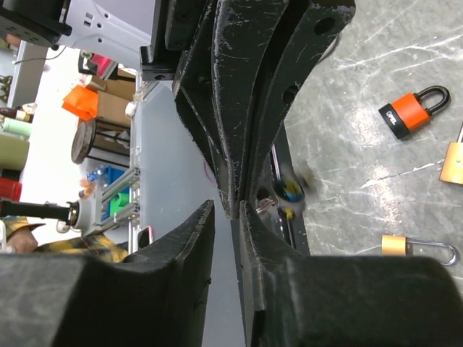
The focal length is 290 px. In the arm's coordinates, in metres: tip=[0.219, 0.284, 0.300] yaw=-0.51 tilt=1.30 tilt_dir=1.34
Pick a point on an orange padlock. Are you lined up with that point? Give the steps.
Orange padlock: at (406, 115)
Spot straight below the gripper: (237, 209)
Gap right in the picture ≈ 0.034 m
Gap up in the picture ≈ 0.144 m
Picture right, in the arm's axes = (cos(yaw), sin(yaw)) = (cos(-0.51), sin(-0.51)) = (0.873, -0.488)
Picture up, in the arm's axes = (-sin(yaw), cos(yaw)) = (0.488, 0.873)
Move = gap right · picture right + gap up · picture up = 0.034 · (0.873, -0.488) + 0.144 · (0.488, 0.873) = (0.100, 0.109) m
Target = tip + move = (0.219, 0.284) + (0.100, 0.109) = (0.319, 0.393) m
Distance to move = √(0.100² + 0.109²) = 0.148 m
Lined up (within 0.02 m)? 0.148 ≥ 0.02, so no
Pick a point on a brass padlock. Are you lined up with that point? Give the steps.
Brass padlock: at (452, 168)
Spot straight below the gripper: (237, 209)
Gap right in the picture ≈ 0.066 m
Gap up in the picture ≈ 0.070 m
Picture right, in the arm's axes = (cos(yaw), sin(yaw)) = (cos(-0.51), sin(-0.51)) = (0.873, -0.488)
Picture up, in the arm's axes = (-sin(yaw), cos(yaw)) = (0.488, 0.873)
Move = gap right · picture right + gap up · picture up = 0.066 · (0.873, -0.488) + 0.070 · (0.488, 0.873) = (0.092, 0.029) m
Target = tip + move = (0.219, 0.284) + (0.092, 0.029) = (0.311, 0.313) m
Distance to move = √(0.092² + 0.029²) = 0.096 m
Lined up (within 0.02 m)? 0.096 ≥ 0.02, so no
